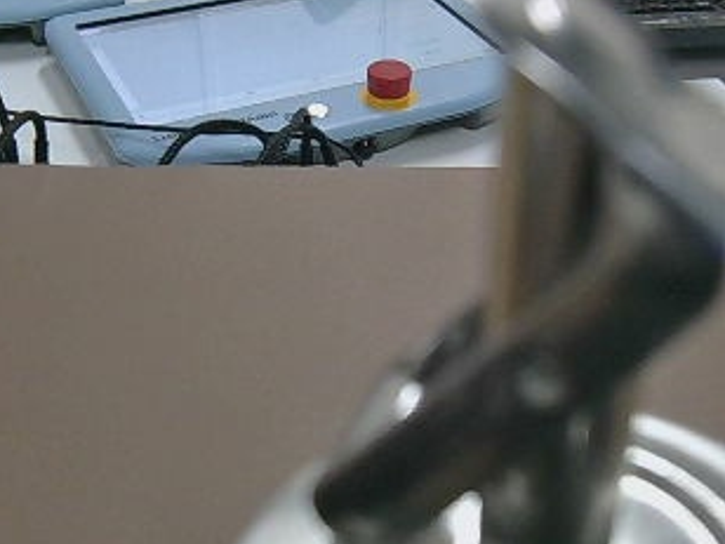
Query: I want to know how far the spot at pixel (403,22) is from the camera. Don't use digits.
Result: eighty centimetres
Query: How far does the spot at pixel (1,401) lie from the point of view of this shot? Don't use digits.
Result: thirty-six centimetres
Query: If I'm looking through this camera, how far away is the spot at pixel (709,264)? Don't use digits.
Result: fourteen centimetres
